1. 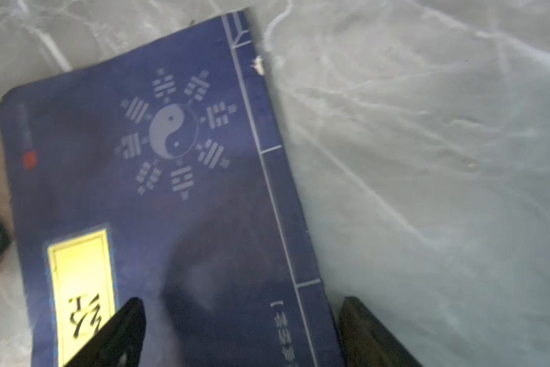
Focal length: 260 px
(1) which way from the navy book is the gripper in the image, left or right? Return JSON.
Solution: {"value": "right"}
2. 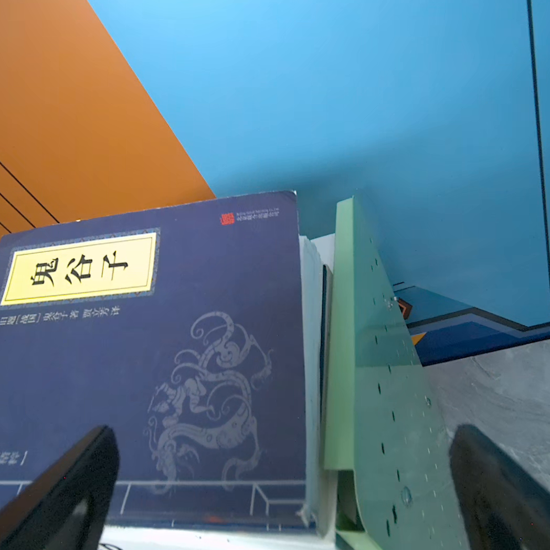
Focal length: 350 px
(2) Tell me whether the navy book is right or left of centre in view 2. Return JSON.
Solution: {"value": "left"}
